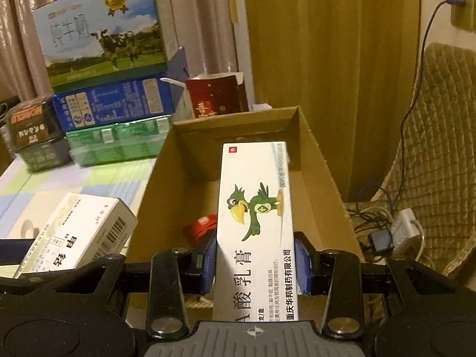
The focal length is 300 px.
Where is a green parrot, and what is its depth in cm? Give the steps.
Pixel: (261, 204)
Edge pixels: (233, 215), (282, 195)
Apparent size = sqrt((282 - 233)^2 + (215 - 195)^2) = 53 px
Physical size: about 2.6 cm
Distance from the camera = focal length * physical size / apparent size = 300 * 2.6 / 53 = 14.7 cm
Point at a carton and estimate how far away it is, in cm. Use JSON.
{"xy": [115, 26], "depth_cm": 47.6}
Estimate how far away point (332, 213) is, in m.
0.328
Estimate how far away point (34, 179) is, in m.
0.628
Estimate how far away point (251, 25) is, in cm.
69.7
